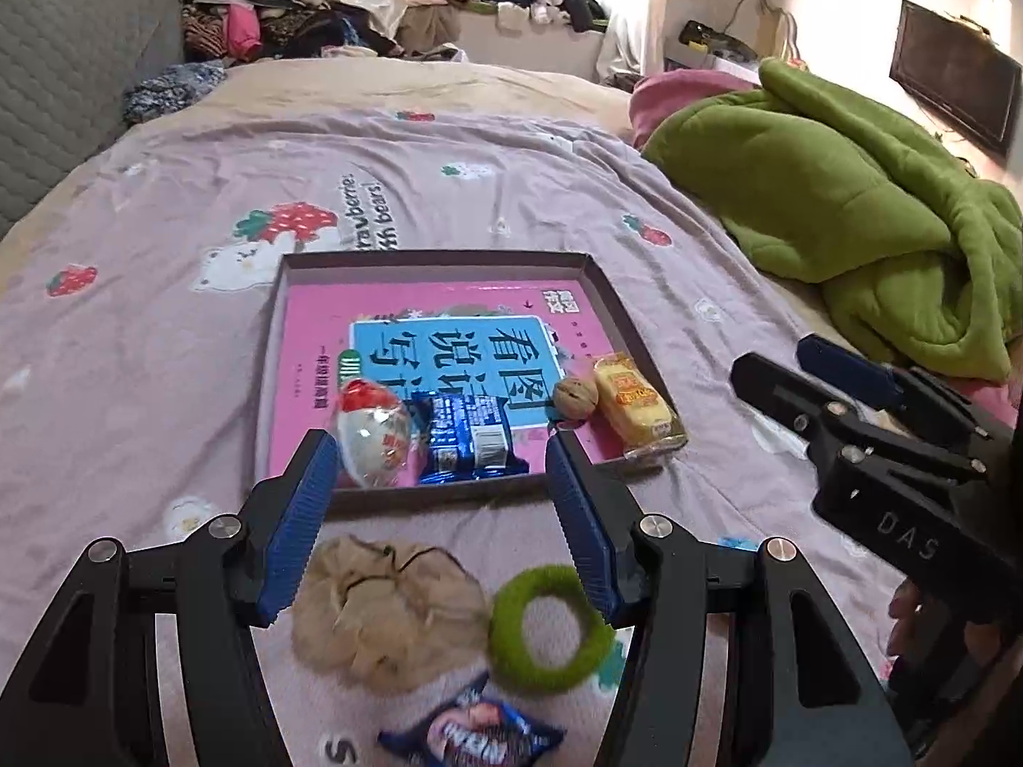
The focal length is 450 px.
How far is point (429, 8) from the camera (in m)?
2.029
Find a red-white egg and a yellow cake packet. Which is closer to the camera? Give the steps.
Red-white egg: pixel (374, 431), depth ≈ 25.3 cm
Yellow cake packet: pixel (635, 404), depth ≈ 29.3 cm
Depths: 25.3 < 29.3
Answer: red-white egg
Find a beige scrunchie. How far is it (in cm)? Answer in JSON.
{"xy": [387, 607], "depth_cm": 17.9}
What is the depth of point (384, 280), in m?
0.410
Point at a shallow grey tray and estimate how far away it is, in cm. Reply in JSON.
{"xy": [438, 260], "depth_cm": 41.7}
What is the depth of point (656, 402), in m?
0.294
